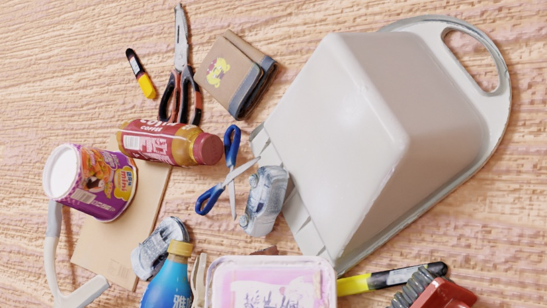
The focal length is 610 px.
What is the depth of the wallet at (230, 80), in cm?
80.4
